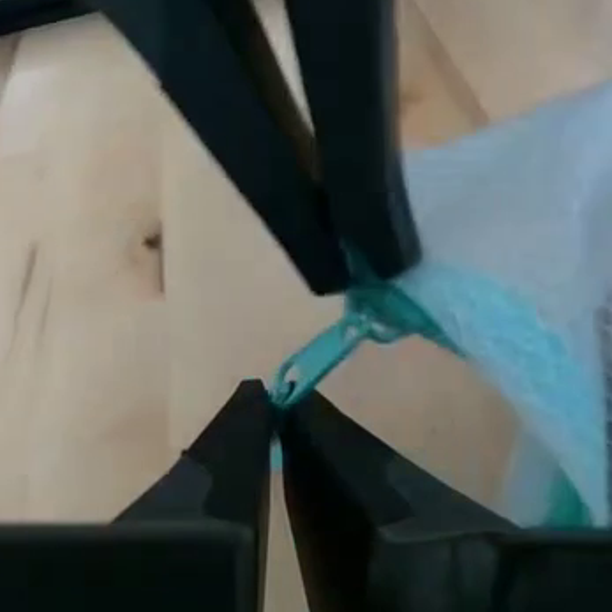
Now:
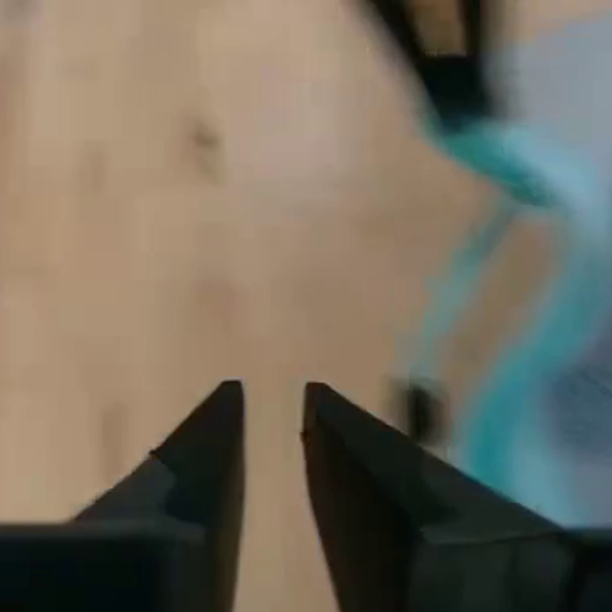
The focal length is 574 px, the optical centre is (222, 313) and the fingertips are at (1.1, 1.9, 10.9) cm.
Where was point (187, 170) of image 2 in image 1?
[128, 273]
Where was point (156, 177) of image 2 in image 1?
[94, 277]
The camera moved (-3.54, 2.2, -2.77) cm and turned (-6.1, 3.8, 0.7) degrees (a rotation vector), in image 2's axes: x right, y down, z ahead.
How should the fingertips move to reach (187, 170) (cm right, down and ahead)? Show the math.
In image 1: (128, 273)
Lens distortion: small
With the camera's turn undone = (128, 273) rotated by (6.1, -3.8, -0.7) degrees = (86, 211)
Parallax in x = 86 - 187 = -101 px
Pixels from centre = 86 - 222 = -136 px
Depth = (focal length * move right - pixels from centre * move ahead) / parallax = (574 * (-3.54) - (-136) * (-2.77)) / (-101) = (-2031.96 - 376.72) / (-101) = -2408.68 / (-101) = 23.8 cm
Right of the camera = (x - centre x) * depth / focal length = (187 - 222) * 23.8 / 574 = -1.5 cm
Down from the camera = (y - centre y) * depth / focal length = (170 - 313) * 23.8 / 574 = -5.9 cm
From the fingertips = (right, down, depth) - fingertips = (-1.5, -5.9, 23.8) - (1.1, 1.9, 10.9) = (-2.6, -7.8, 12.9) cm
If I closed now, would that point be between the fingertips? no
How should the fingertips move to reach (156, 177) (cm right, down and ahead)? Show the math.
In image 1: (94, 277)
Lens distortion: small
With the camera's turn undone = (94, 277) rotated by (6.1, -3.8, -0.7) degrees = (51, 216)
Parallax in x = 51 - 156 = -105 px
Pixels from centre = 51 - 222 = -171 px
Depth = (focal length * move right - pixels from centre * move ahead) / parallax = (574 * (-3.54) - (-171) * (-2.77)) / (-105) = (-2031.96 - 473.67) / (-105) = -2505.63 / (-105) = 23.9 cm
Right of the camera = (x - centre x) * depth / focal length = (156 - 222) * 23.9 / 574 = -2.7 cm
Down from the camera = (y - centre y) * depth / focal length = (177 - 313) * 23.9 / 574 = -5.7 cm
From the fingertips = (right, down, depth) - fingertips = (-2.7, -5.7, 23.9) - (1.1, 1.9, 10.9) = (-3.8, -7.6, 13.0) cm
If I closed now, would that point be between the fingertips? no
